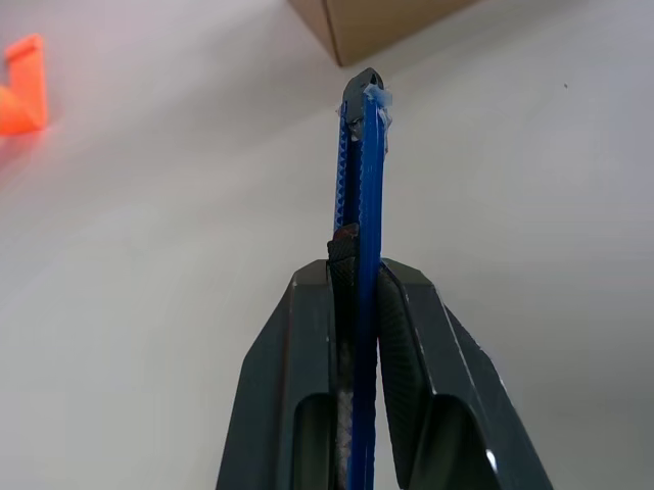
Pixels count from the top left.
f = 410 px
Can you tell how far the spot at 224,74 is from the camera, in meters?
Looks like 0.225 m.
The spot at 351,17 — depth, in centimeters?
The depth is 18.3 cm.
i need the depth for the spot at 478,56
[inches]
The camera is 6.7 in from the spot at 478,56.
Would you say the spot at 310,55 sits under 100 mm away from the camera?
no
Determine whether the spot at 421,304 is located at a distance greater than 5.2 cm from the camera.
yes
